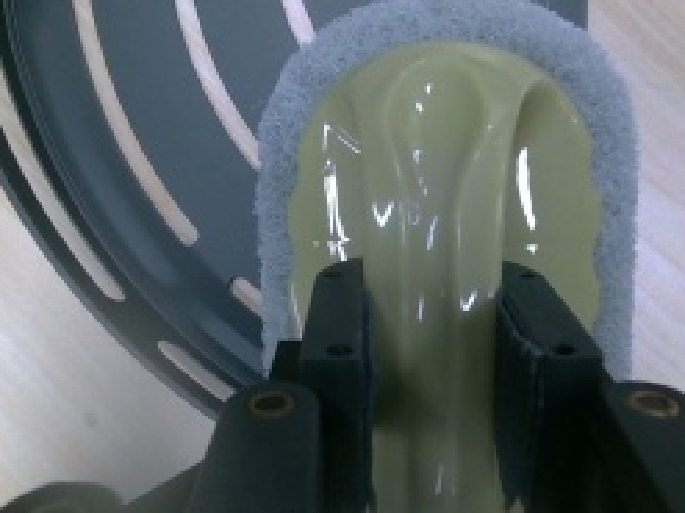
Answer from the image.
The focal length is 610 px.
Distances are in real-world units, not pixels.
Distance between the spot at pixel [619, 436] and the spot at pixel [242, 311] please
The distance of the spot at pixel [619, 436] from the spot at pixel [242, 311] is about 18.8 centimeters.
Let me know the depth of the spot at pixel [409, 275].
The spot at pixel [409, 275] lies at roughly 9.5 centimeters from the camera.
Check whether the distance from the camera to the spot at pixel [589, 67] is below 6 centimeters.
No.
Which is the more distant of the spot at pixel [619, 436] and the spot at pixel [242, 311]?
As for the spot at pixel [619, 436] and the spot at pixel [242, 311], the farther away is the spot at pixel [242, 311].
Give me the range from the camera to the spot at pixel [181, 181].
In camera coordinates, the spot at pixel [181, 181] has a depth of 24.0 centimeters.
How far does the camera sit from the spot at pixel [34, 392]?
Measured from the camera, the spot at pixel [34, 392] is 25.3 centimeters away.
